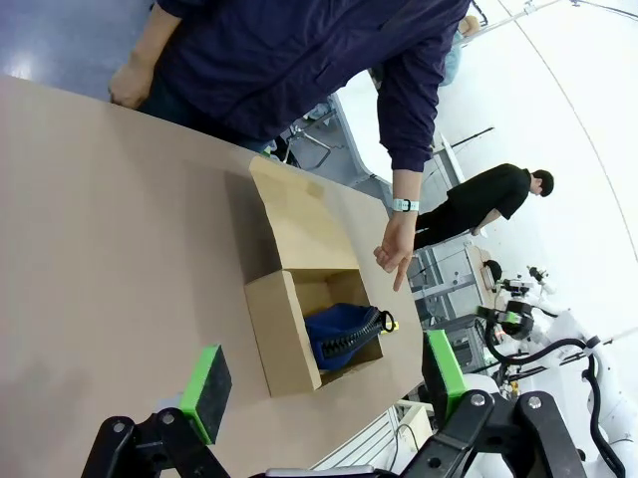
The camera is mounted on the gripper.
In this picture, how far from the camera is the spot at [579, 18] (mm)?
2937mm
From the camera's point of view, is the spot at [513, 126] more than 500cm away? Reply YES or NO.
NO
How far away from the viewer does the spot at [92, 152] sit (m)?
0.403m
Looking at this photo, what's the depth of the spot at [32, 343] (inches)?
10.8in
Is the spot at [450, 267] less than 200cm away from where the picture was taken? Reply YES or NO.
NO
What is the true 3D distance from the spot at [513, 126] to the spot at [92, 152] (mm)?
4333mm
